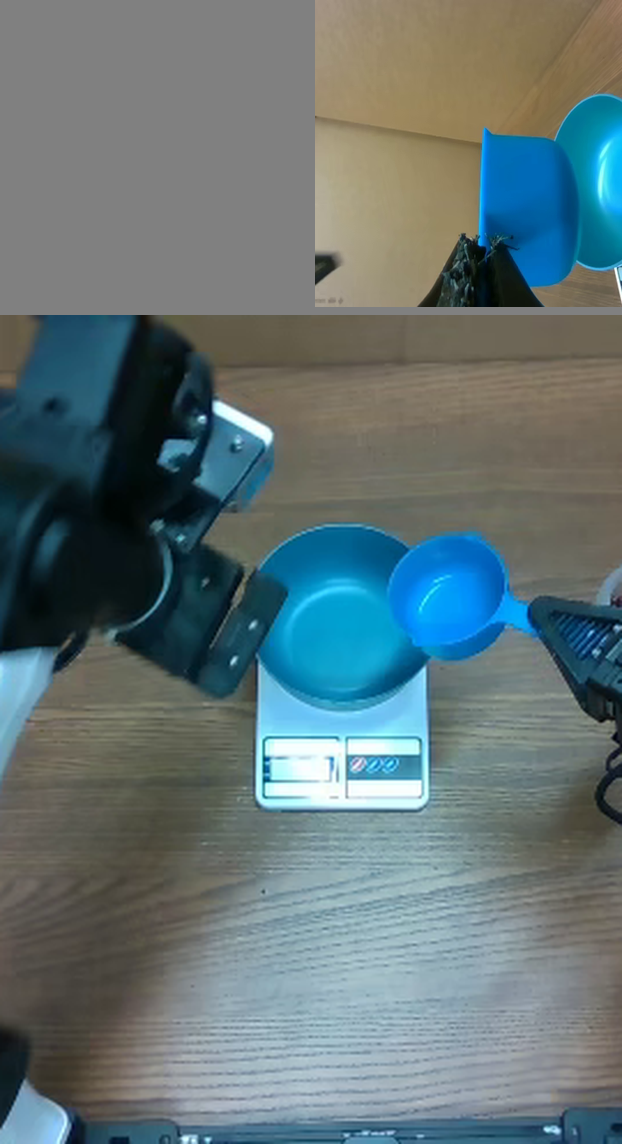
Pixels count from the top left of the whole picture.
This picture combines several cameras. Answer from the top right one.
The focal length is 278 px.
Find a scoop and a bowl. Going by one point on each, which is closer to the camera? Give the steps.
Scoop: at (525, 213), depth ≈ 9.9 cm
Bowl: at (619, 188), depth ≈ 31.4 cm
Depths: 9.9 < 31.4
Answer: scoop
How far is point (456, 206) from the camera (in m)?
0.951
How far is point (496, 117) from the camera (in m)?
0.828
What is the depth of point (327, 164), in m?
0.857
